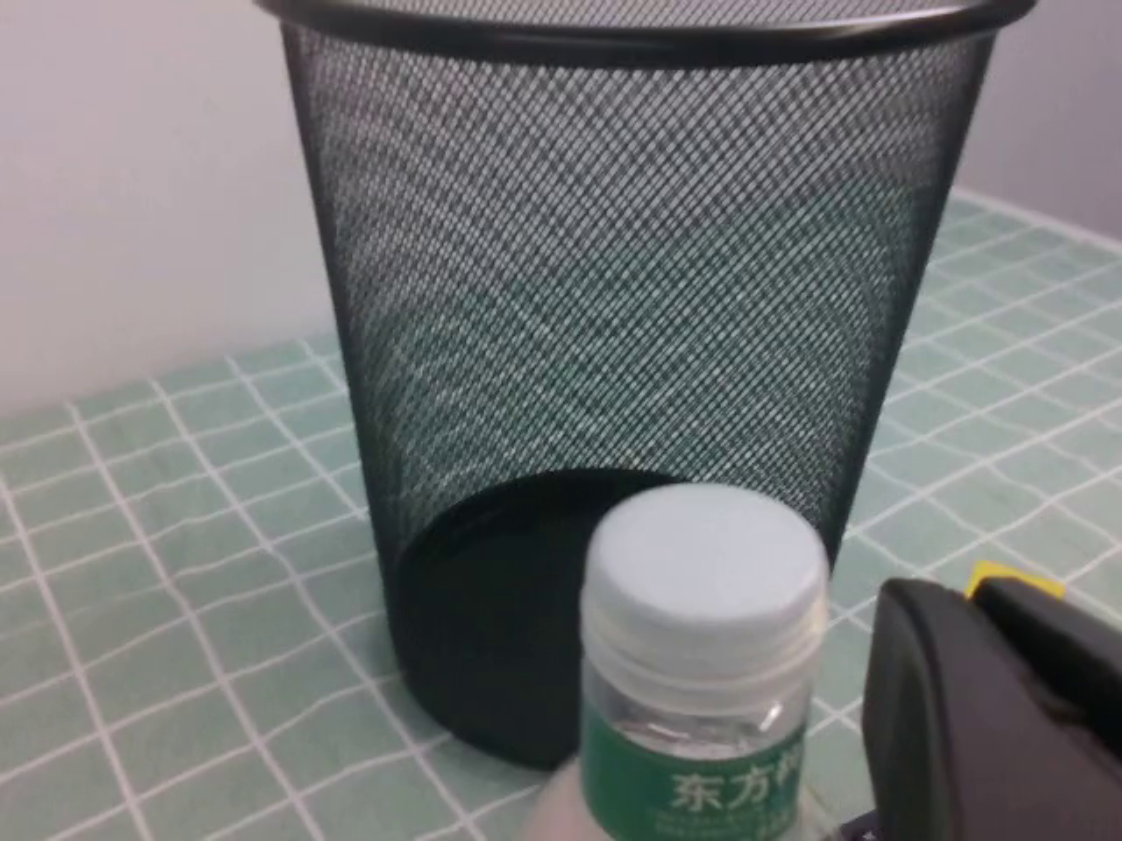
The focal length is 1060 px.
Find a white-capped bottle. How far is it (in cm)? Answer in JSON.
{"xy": [703, 684], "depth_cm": 16.2}
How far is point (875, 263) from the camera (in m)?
0.30
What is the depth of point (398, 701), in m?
0.41
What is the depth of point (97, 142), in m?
0.55
